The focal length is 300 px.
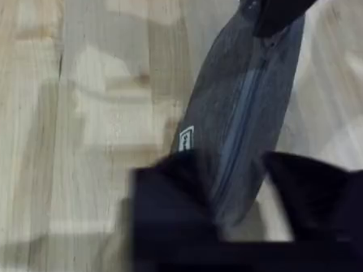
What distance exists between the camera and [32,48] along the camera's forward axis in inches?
11.66

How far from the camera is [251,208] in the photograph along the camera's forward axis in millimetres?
273

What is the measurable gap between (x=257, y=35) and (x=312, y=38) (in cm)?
21.3

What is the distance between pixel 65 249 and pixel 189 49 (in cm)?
23.5

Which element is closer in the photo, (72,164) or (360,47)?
(72,164)

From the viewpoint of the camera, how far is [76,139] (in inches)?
10.55

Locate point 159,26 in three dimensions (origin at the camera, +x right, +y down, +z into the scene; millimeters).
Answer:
(-25, -124, 336)

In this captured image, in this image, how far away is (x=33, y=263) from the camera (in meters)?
0.223

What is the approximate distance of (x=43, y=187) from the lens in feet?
0.809

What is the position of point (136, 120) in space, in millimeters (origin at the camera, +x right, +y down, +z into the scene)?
(-44, -15, 286)

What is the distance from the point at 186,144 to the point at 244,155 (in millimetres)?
44

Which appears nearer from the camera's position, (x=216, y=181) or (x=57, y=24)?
(x=216, y=181)

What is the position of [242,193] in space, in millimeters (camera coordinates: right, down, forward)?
(39, 37, 194)

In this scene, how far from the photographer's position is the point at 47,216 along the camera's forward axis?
0.238 meters

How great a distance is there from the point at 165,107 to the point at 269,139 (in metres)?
0.120

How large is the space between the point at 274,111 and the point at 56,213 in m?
0.190

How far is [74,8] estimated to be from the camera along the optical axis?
0.325 metres

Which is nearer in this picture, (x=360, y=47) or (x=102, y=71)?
(x=102, y=71)

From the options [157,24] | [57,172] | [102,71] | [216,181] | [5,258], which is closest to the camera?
[216,181]

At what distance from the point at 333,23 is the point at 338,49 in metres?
0.041

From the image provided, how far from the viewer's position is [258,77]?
0.200 metres

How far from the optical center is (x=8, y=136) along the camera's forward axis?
25.8 centimetres

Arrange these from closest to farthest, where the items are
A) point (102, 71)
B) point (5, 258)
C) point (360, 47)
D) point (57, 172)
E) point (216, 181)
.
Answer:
point (216, 181) < point (5, 258) < point (57, 172) < point (102, 71) < point (360, 47)
